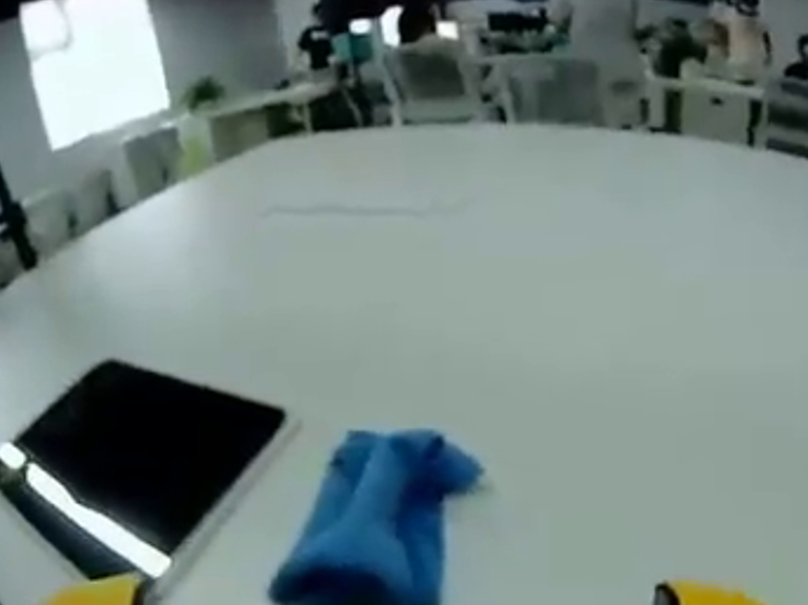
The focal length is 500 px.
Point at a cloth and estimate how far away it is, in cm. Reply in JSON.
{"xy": [375, 519], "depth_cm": 19.3}
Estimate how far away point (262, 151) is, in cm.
120.3
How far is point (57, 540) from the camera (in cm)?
24.1
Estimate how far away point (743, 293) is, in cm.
34.9
